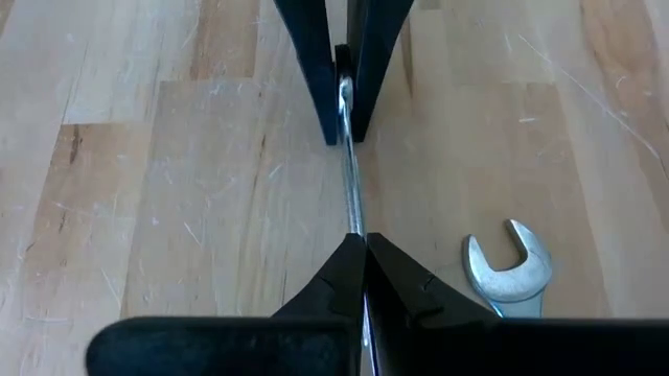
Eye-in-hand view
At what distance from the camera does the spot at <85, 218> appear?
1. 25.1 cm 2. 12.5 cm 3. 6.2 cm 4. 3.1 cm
2
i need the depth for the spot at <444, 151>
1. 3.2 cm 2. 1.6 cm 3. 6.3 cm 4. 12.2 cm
4
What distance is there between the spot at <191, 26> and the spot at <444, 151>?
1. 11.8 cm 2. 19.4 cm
1
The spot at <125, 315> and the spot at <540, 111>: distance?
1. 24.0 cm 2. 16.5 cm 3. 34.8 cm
2
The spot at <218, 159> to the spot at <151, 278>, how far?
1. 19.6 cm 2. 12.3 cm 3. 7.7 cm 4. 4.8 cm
4
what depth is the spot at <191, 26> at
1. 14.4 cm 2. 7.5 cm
1
